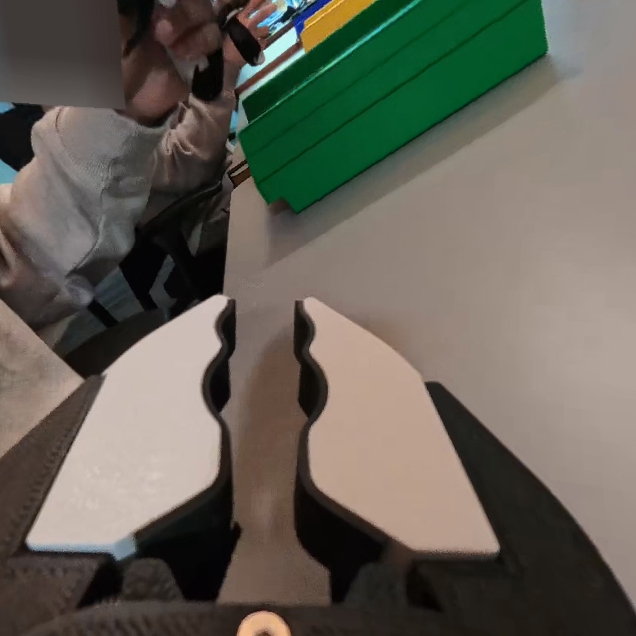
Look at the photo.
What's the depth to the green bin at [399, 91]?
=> 42.6 cm
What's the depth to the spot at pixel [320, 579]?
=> 17.8 cm
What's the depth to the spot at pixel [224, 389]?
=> 10.6 cm
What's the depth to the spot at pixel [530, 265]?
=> 25.0 cm
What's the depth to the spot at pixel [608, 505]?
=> 15.3 cm
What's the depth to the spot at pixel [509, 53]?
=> 42.8 cm
